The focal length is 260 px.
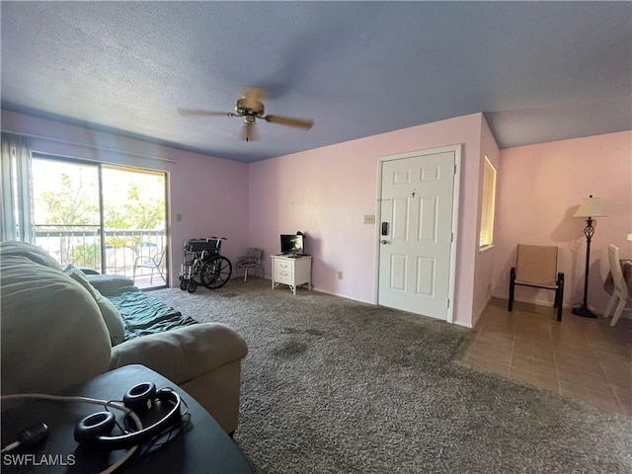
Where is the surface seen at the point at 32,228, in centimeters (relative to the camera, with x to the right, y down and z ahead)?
(-345, -10, 321)

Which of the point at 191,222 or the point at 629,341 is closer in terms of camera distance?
the point at 629,341

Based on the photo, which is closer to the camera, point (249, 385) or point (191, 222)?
point (249, 385)

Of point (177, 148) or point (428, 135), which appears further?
point (177, 148)

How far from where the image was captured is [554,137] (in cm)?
354

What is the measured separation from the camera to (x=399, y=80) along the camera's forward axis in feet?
7.35

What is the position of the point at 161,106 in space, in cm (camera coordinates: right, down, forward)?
(-164, -139, 281)

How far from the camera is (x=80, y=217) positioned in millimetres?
3854

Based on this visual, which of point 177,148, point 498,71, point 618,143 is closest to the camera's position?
point 498,71

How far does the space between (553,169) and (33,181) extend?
687cm

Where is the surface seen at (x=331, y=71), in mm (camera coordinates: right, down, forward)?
(122, -1319, 2107)

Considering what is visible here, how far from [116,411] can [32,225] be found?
396 cm

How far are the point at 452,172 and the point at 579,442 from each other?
245 cm

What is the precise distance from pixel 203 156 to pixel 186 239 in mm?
1552

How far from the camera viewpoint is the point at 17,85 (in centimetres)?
243

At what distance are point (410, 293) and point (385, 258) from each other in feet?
1.82

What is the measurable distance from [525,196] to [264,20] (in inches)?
166

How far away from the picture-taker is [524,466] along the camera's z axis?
1.30m

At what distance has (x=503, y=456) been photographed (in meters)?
1.35

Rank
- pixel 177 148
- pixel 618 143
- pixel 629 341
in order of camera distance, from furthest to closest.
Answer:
pixel 177 148 > pixel 618 143 > pixel 629 341

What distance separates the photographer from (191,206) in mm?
4734

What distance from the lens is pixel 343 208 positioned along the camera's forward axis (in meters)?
4.05

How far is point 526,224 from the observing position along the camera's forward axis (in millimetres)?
3959
